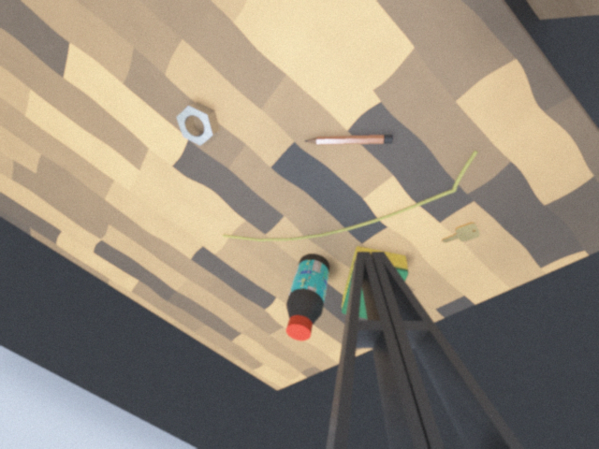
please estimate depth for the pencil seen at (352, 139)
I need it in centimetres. ~30.8cm.
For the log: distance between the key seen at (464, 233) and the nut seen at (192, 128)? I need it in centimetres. ~35.2cm.
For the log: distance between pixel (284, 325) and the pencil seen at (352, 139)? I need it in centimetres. ~36.3cm.
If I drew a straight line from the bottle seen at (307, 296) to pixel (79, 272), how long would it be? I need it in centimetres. ~244.2cm.
